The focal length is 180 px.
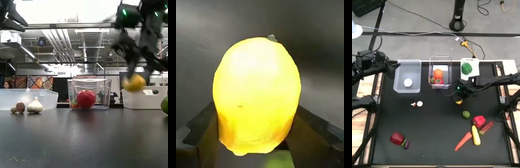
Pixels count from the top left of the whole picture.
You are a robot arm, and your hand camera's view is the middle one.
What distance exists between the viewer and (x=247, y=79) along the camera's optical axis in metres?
0.08

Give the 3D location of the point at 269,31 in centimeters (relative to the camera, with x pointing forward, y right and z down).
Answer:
(17.1, 0.9, -5.0)

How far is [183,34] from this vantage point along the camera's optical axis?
0.626 ft

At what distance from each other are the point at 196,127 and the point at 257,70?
0.04m

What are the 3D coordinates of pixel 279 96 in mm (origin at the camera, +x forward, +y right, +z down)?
(87, 9, 6)

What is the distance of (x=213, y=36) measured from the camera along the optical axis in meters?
0.18

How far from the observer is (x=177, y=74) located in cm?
20.8

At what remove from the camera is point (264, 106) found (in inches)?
3.41

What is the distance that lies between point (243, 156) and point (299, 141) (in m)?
0.15

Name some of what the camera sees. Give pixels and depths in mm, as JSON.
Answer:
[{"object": "yellow lemon", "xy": [256, 95], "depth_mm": 85}]

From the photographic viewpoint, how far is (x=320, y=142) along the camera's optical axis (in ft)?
0.23

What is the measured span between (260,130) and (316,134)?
0.094 ft

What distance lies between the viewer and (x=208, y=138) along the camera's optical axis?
7.0 cm

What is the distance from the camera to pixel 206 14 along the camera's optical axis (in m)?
0.18

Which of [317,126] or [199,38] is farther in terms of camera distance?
[199,38]

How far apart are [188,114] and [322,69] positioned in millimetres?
165

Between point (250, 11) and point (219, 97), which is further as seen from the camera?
point (250, 11)

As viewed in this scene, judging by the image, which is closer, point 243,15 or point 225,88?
point 225,88
